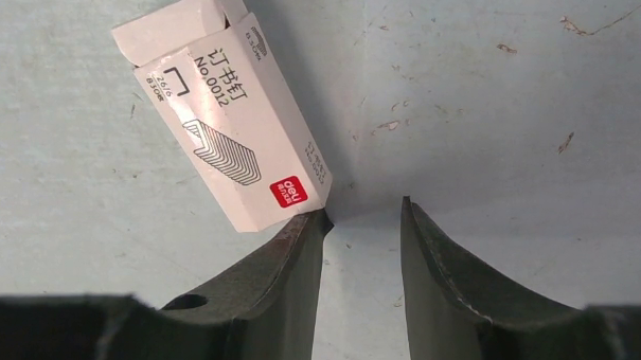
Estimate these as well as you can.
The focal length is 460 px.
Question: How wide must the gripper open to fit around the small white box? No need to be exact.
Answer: 32 millimeters

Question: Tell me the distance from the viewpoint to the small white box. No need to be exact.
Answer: 108 millimeters

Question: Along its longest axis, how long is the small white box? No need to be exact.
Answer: 61 millimeters

